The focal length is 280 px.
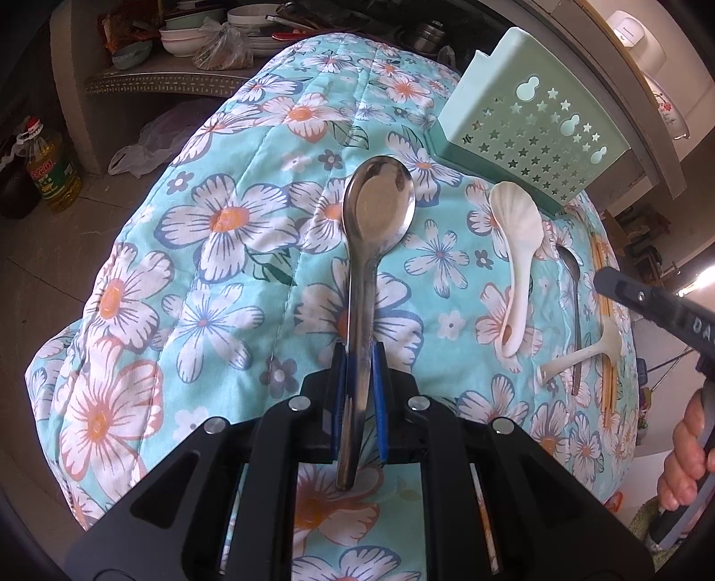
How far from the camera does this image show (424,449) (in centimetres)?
6.5

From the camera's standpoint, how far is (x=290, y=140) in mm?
158

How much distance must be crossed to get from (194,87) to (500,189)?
2.003 feet

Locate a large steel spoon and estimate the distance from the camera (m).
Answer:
[378, 209], 0.159 m

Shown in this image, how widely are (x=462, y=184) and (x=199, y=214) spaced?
0.19 meters

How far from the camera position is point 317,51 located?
24.7 centimetres

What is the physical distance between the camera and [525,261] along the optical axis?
7.90 inches

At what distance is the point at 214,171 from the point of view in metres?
0.14

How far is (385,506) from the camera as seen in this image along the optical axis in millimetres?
91

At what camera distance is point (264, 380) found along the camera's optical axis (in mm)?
101

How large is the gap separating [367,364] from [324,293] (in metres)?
0.04

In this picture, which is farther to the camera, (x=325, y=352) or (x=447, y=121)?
(x=447, y=121)

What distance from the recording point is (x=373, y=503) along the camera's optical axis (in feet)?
0.29

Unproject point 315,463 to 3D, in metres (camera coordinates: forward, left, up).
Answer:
(0.066, 0.013, -0.051)

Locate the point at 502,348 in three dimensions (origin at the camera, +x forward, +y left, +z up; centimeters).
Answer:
(15.5, -9.1, -4.1)

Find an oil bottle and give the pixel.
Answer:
(48, 174)

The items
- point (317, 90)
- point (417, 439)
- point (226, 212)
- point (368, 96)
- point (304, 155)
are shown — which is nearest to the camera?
point (417, 439)

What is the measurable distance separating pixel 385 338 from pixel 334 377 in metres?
0.04

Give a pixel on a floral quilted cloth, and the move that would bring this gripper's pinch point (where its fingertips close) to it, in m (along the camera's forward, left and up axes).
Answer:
(233,223), offset (-0.001, 0.065, 0.066)

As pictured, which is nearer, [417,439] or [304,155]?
[417,439]
